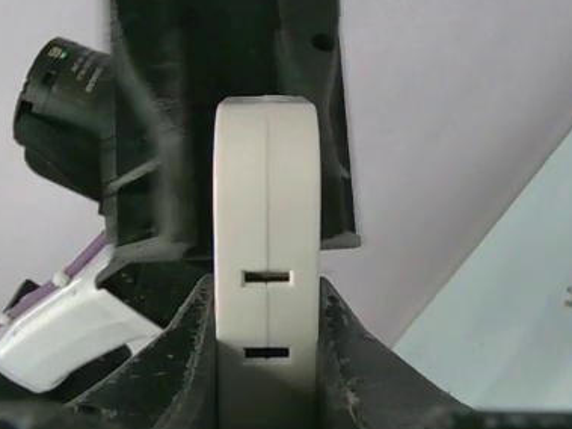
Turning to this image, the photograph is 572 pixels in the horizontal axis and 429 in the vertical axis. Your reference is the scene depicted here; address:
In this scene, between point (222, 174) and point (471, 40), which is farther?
point (471, 40)

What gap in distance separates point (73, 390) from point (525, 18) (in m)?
0.728

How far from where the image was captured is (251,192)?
101 millimetres

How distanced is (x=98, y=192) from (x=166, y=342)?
0.793 ft

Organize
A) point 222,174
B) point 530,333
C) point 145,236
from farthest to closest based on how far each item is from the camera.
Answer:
point 530,333
point 145,236
point 222,174

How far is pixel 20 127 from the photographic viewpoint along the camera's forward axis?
0.303 meters

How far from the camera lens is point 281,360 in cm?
9.4

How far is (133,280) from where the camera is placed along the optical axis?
0.362 meters

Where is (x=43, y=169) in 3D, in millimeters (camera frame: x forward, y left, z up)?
(335, 127, 23)

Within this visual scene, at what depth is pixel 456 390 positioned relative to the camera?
74.7 cm

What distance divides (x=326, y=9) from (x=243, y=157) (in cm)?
13.1

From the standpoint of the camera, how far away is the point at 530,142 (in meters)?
0.923

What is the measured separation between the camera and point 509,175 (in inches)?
36.67

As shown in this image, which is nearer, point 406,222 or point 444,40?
point 444,40

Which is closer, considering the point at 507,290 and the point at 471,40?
the point at 507,290

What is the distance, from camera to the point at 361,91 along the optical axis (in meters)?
0.851

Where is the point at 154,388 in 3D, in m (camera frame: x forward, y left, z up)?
(0.083, 0.017, -0.022)

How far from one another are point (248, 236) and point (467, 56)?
0.833 metres

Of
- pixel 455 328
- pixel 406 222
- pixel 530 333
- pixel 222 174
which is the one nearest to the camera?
pixel 222 174

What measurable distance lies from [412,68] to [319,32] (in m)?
0.676

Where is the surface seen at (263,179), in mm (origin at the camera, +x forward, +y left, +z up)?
(101, 4, 6)

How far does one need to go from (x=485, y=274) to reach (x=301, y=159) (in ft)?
2.533

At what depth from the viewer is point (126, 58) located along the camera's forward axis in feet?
0.648
